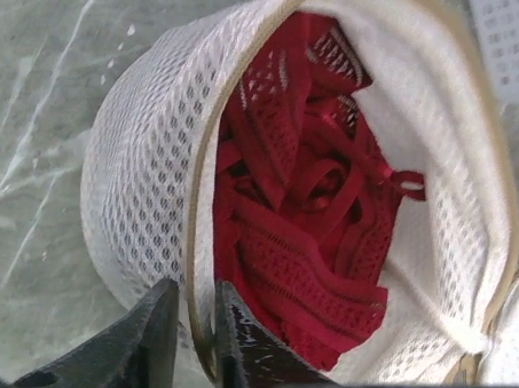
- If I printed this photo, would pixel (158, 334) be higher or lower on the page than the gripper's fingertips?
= lower
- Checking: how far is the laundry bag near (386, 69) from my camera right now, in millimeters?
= 184
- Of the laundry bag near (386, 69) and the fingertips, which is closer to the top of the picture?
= the laundry bag near (386, 69)
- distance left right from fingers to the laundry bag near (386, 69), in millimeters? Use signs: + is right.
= 69
